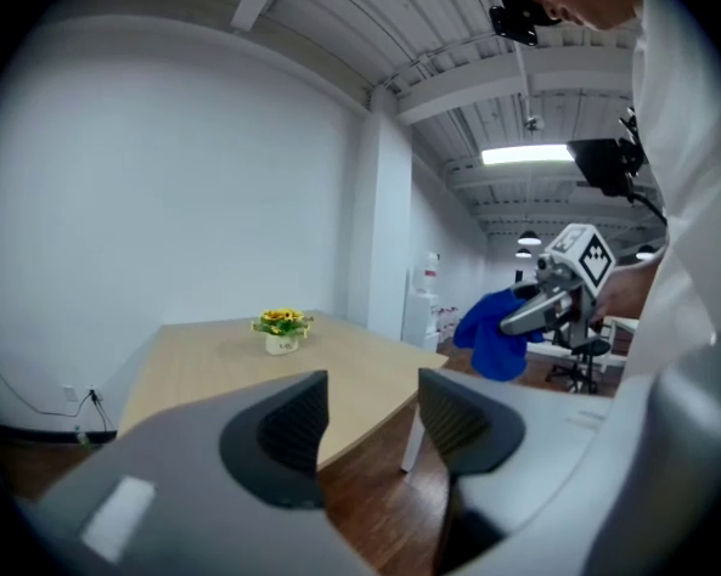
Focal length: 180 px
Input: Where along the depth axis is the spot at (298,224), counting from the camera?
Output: About 1116 millimeters.
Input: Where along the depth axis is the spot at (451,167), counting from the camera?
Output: About 2301 millimeters.
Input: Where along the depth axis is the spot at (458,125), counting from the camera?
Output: About 1433 millimeters.
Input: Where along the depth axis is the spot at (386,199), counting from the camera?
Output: About 1323 millimeters.
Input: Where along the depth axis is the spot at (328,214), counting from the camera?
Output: About 1255 millimeters.
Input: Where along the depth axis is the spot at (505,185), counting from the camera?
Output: About 2440 millimeters.
